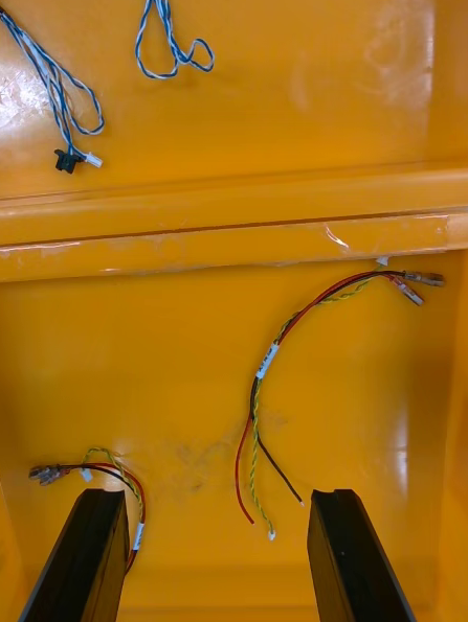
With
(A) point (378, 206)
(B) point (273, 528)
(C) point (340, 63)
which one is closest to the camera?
(A) point (378, 206)

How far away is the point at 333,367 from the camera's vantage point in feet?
0.832

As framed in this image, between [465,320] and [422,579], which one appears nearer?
[465,320]

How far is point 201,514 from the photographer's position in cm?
28.5

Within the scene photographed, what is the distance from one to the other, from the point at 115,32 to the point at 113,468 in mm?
256

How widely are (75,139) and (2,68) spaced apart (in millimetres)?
50

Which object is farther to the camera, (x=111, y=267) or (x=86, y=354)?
(x=86, y=354)

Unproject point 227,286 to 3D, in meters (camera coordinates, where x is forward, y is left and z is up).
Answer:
(0.239, 0.004, 0.014)

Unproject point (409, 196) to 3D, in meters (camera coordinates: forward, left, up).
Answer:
(0.162, -0.069, 0.045)

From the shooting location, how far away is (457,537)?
0.268m

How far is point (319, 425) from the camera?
0.265m

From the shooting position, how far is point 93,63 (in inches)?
8.02

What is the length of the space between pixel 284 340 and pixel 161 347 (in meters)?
0.074

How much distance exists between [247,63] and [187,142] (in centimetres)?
4.9

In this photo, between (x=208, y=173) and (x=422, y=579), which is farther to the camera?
(x=422, y=579)

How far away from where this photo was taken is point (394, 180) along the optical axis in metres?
0.161

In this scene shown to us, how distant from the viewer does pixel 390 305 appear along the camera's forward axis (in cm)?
24.2

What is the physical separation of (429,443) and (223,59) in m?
0.257

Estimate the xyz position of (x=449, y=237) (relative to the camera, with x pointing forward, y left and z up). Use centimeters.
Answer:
(16.6, -8.6, 2.9)

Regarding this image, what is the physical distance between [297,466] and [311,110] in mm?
215

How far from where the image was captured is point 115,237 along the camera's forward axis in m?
0.168

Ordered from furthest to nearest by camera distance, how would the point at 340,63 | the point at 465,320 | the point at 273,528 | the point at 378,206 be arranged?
1. the point at 273,528
2. the point at 465,320
3. the point at 340,63
4. the point at 378,206

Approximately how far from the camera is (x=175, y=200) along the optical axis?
16.3cm
